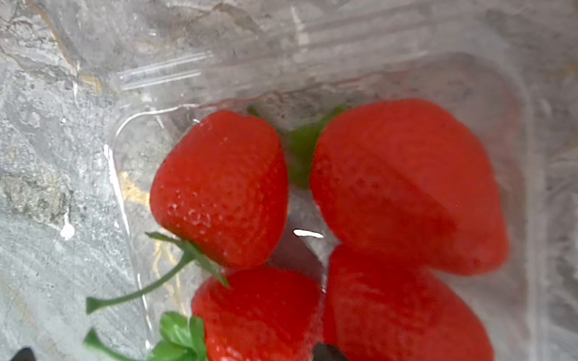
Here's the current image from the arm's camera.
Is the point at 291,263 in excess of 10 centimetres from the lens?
yes
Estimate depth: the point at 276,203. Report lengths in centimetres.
10.9 centimetres
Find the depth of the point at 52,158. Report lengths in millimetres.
143 millimetres
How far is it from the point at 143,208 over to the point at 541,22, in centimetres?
12.9 centimetres
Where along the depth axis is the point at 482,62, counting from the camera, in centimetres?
12.1 centimetres
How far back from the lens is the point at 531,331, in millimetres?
142 millimetres
